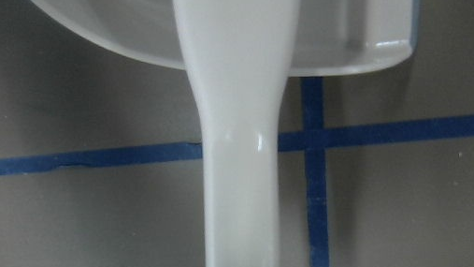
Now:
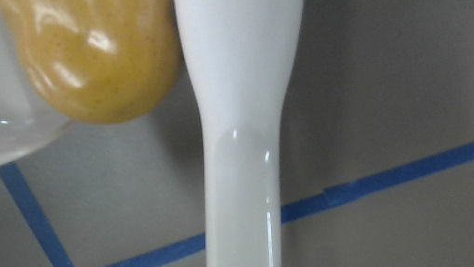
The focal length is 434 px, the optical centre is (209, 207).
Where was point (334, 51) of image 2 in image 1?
out of view
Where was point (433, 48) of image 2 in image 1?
out of view
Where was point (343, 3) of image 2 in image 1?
out of view
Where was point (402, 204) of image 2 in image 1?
out of view
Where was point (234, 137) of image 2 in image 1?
moved
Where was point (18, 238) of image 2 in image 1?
out of view
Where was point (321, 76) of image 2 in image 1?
out of view
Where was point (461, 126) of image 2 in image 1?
out of view
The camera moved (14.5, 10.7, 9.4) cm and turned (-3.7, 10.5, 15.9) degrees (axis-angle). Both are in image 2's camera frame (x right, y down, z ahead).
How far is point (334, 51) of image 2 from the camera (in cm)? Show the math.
Same point in image 1: out of view, so can't triangulate
Estimated depth: about 18.5 cm
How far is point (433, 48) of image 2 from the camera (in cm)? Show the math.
Same point in image 1: out of view, so can't triangulate
Estimated depth: about 18.8 cm
